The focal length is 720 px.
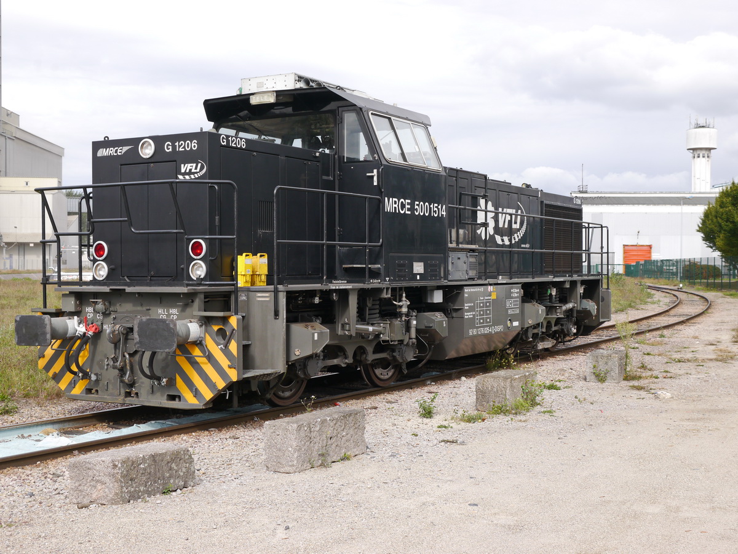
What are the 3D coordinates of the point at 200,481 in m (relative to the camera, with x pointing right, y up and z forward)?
(-1.28, -1.55, 5.43)

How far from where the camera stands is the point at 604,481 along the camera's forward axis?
5363 mm

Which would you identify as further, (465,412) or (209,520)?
(465,412)

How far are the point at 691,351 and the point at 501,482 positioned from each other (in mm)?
10302

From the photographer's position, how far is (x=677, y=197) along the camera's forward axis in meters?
71.2

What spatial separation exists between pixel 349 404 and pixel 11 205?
195 ft

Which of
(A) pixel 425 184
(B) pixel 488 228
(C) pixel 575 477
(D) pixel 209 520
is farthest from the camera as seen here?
(B) pixel 488 228

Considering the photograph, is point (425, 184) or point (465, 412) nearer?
point (465, 412)

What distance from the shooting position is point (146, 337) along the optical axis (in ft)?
21.9

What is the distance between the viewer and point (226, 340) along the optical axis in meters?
6.96

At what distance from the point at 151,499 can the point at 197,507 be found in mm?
383

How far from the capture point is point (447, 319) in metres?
10.1

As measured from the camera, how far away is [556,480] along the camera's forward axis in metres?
5.40

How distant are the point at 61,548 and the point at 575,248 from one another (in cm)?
1273

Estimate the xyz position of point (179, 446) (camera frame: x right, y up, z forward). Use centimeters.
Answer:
(-139, -125, 527)

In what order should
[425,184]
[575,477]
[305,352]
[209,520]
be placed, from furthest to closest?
1. [425,184]
2. [305,352]
3. [575,477]
4. [209,520]

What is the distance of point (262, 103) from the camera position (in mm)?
8594

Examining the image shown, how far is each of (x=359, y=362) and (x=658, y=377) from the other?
15.7 feet

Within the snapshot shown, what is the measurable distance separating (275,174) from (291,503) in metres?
4.32

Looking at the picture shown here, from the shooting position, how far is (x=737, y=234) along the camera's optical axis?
41.4 meters

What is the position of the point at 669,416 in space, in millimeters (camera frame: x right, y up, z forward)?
(3291, -1526, 7844)

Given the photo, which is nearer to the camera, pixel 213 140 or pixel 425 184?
pixel 213 140

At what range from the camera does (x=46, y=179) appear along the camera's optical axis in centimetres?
5981
